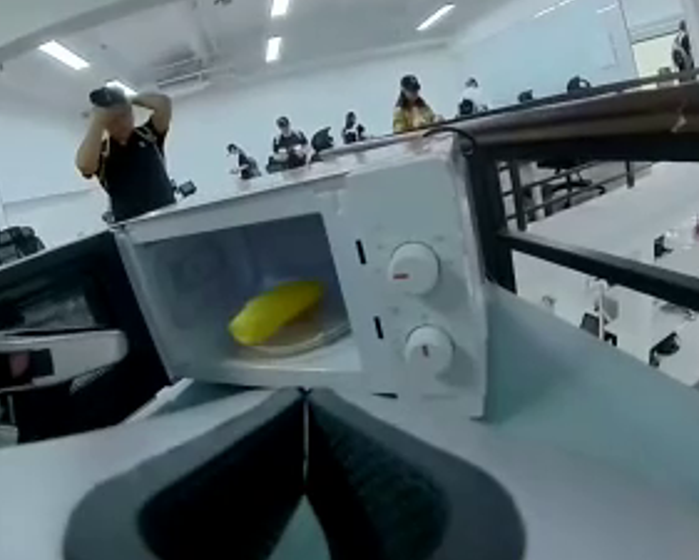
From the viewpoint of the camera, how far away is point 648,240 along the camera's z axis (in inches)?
104.43

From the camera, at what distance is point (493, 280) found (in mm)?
738

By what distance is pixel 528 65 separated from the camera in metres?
4.67

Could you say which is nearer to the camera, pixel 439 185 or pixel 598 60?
pixel 439 185

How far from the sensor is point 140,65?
4.04m

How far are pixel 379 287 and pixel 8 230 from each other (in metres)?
4.29

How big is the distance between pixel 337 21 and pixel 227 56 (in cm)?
161.9

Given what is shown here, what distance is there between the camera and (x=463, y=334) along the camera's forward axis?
0.994ft

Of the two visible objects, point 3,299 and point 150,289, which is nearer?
point 3,299

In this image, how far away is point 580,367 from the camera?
1.223ft

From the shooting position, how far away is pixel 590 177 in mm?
3173

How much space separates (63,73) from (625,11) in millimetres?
7466

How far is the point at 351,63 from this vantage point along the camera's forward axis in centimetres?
469.4

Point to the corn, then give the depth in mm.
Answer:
(277, 309), 498 mm

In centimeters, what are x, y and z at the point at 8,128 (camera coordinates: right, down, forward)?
(-412.0, -163.4, 323.0)

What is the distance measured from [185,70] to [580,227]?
4918mm

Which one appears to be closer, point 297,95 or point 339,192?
point 339,192

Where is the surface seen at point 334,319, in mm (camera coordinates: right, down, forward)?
(-19, 53, 499)
